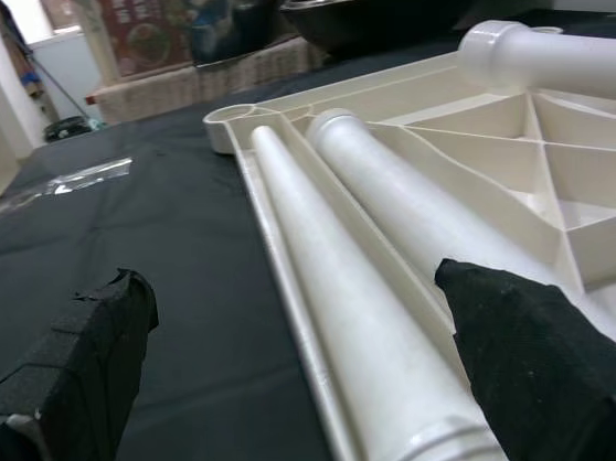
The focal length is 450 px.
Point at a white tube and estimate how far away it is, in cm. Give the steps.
Pixel: (501, 52)
Opposite edges: (536, 86), (541, 33)
Apparent size = √((541 - 536)² + (86 - 33)²) = 53 px
Actual size ≈ 3.7 cm
Distance = focal length × actual size / apparent size = 450 × 3.7 / 53 = 31.4 cm
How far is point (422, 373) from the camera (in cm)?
13.2
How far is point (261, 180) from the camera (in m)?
0.32
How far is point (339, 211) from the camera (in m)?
0.25
